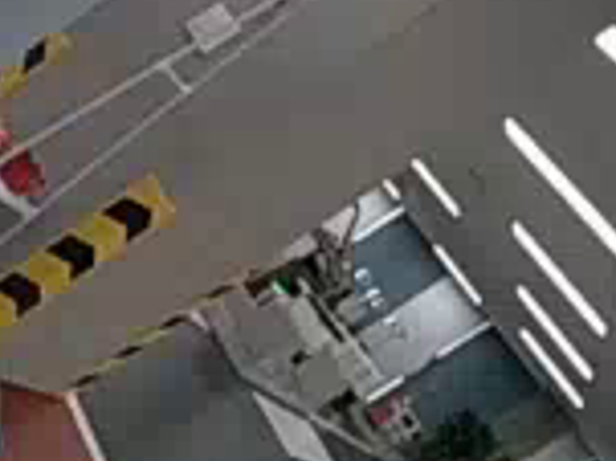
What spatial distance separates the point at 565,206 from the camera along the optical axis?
7.119m

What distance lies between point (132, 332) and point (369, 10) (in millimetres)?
1313

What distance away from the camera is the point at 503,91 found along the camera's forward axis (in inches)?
118.19

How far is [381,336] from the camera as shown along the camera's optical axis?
47.832 feet

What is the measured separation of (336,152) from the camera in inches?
105.85

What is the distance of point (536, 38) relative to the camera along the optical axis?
281.1 cm

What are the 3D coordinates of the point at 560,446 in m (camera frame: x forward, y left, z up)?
(15.341, -3.837, -3.370)

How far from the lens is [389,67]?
2.462 m

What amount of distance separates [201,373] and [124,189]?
3.537 metres

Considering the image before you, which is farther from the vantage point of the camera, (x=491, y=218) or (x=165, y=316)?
(x=491, y=218)

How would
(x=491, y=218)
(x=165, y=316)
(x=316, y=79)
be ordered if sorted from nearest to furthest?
(x=316, y=79) < (x=165, y=316) < (x=491, y=218)

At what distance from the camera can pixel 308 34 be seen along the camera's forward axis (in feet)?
7.856

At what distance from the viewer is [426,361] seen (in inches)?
576.00

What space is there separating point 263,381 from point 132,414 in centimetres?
361.2

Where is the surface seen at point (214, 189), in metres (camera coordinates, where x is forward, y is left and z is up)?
(2.460, 0.266, 0.113)

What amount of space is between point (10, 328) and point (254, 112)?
0.944 metres

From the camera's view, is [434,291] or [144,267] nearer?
[144,267]

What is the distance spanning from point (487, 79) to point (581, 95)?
255.8 cm

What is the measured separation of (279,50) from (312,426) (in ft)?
22.767

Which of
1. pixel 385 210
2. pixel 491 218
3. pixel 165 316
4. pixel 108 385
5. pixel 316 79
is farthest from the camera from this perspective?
pixel 385 210

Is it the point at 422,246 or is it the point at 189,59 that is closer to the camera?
the point at 189,59

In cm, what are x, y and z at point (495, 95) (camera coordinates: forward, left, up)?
(298.3, -58.0, 43.6)

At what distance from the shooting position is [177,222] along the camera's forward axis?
2.497 meters
